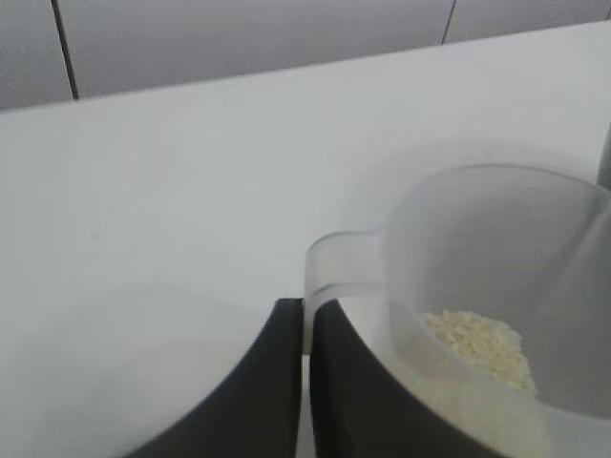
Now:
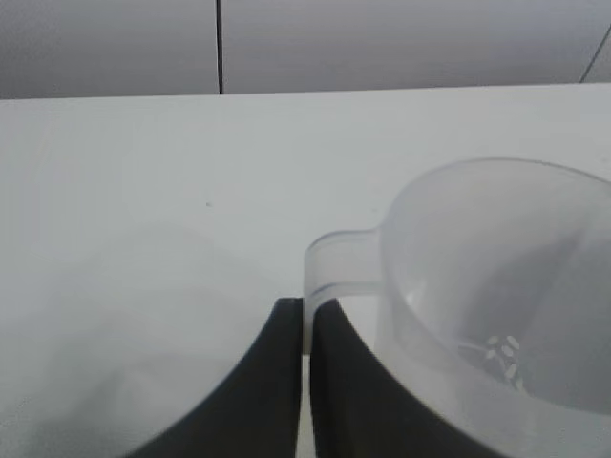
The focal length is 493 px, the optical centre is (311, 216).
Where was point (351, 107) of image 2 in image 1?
[242, 130]
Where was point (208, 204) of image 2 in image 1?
[107, 264]
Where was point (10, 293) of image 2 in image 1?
out of view
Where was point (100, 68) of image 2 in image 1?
out of view
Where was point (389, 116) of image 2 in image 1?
[284, 133]
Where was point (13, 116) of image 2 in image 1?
out of view
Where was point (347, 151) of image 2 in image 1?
[251, 175]
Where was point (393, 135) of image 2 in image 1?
[293, 150]
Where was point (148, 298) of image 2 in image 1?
[55, 396]
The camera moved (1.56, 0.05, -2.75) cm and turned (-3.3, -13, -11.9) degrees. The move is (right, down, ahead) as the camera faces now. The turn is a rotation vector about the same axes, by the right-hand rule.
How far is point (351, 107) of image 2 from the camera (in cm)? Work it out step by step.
In image 1: (242, 130)
Lens distortion: small
Without the rotation = (242, 130) rotated by (3.3, 13, 11.9) degrees = (376, 100)
Parallax in x = 376 - 351 = 25 px
Pixels from centre = 376 - 311 = 65 px
Depth = (focal length * move right - pixels from centre * move ahead) / parallax = (493 * 1.56 - 65 * (-2.75)) / 25 = (769.08 - (-178.75)) / 25 = 947.83 / 25 = 37.9 cm
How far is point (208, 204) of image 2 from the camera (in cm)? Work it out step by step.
In image 1: (107, 264)
Lens distortion: small
Without the rotation = (107, 264) rotated by (3.3, 13, 11.9) degrees = (226, 204)
Parallax in x = 226 - 208 = 18 px
Pixels from centre = 226 - 311 = -85 px
Depth = (focal length * move right - pixels from centre * move ahead) / parallax = (493 * 1.56 - (-85) * (-2.75)) / 18 = (769.08 - 233.75) / 18 = 535.33 / 18 = 29.7 cm
